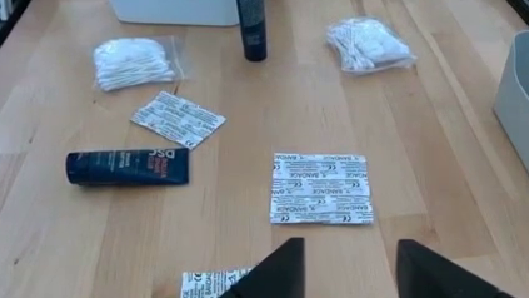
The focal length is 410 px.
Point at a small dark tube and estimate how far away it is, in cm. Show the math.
Location: (123, 167)
Edge pixels: (127, 151), (128, 185)
Apparent span = √((128 − 127)² + (185 − 151)²) = 34 px
Physical span ≈ 3.2 cm
Depth = focal length × physical span / apparent span = 410 × 3.2 / 34 = 38.6 cm
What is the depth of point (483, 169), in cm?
39.7
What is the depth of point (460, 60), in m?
0.52
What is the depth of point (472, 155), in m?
0.41
